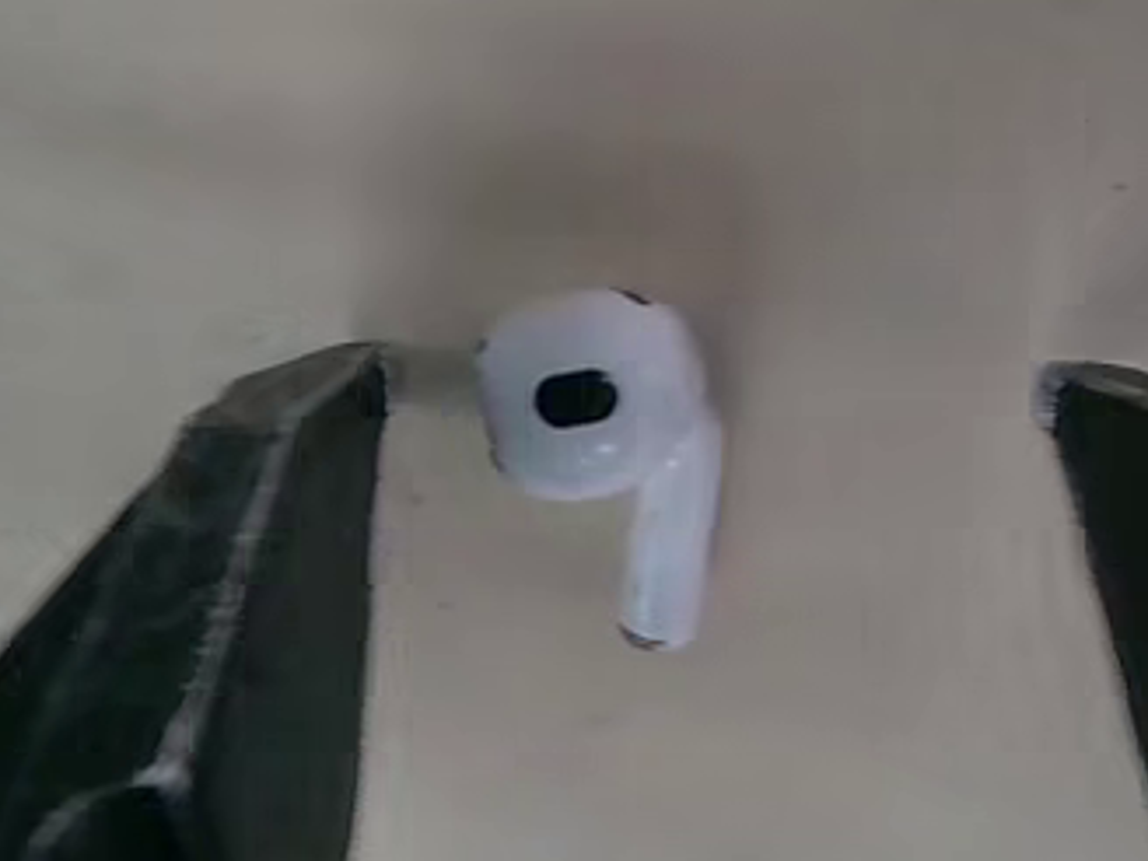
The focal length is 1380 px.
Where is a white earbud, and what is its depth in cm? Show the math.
Position in the image: (593, 379)
Endpoints: (534, 495), (719, 443)
Size in the image = sqrt((719 - 534)**2 + (495 - 443)**2) = 192 px
Real size ~ 1.5 cm
Depth = focal length * real size / size in the image = 1380 * 1.5 / 192 = 10.8 cm
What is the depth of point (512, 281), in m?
0.10
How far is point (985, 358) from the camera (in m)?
0.10
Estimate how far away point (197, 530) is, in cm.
7.2
